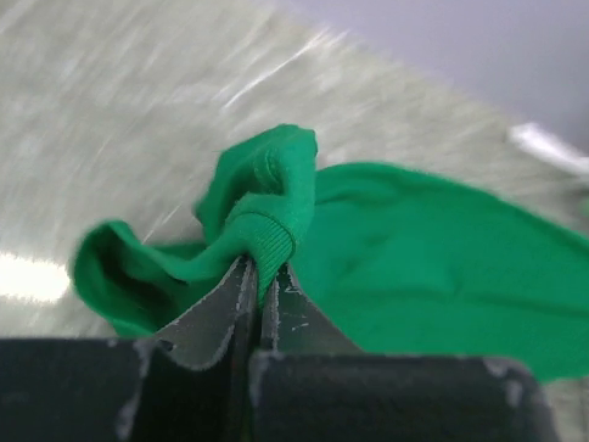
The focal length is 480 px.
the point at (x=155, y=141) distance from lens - 49.4 cm
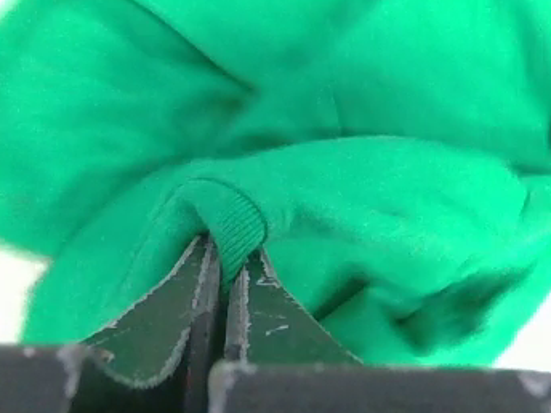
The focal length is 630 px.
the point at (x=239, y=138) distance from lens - 23.8 cm
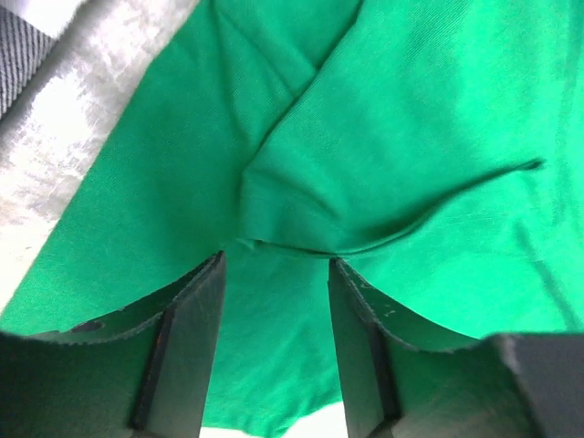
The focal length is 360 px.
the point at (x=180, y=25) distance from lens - 11.0 cm
